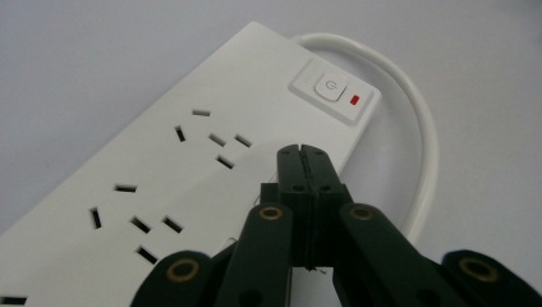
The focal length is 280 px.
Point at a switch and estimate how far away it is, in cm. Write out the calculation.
Pixel: (330, 86)
Edges: (321, 79), (341, 93)
Span in pixels = sqrt((341 - 321)**2 + (93 - 79)**2) = 24 px
True span ~ 1.2 cm
Depth = focal length * true span / span in pixels = 280 * 1.2 / 24 = 14.0 cm
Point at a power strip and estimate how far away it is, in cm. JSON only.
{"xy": [159, 198], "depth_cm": 10.4}
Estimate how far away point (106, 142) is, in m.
0.138
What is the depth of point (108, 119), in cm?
14.4
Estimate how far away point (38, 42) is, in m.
0.160
